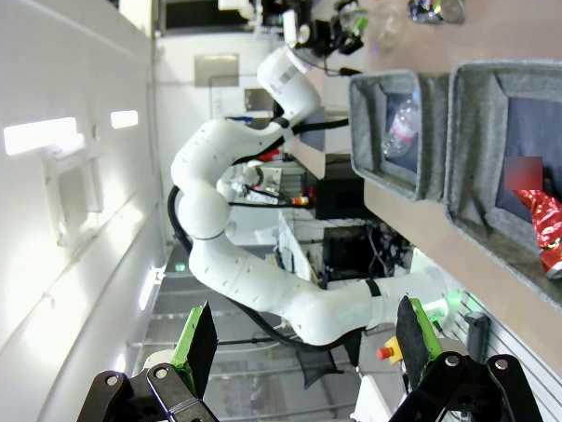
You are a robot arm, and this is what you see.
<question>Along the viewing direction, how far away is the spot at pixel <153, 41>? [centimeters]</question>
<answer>492.5 cm</answer>
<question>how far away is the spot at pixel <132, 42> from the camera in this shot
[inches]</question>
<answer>159.9 in</answer>
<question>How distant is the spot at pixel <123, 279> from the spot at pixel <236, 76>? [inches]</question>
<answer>141.7 in</answer>
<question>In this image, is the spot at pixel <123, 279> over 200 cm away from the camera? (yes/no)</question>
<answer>yes</answer>
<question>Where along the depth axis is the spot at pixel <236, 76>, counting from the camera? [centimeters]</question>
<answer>526.6 cm</answer>
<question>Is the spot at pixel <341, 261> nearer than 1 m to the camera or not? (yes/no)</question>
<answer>no</answer>
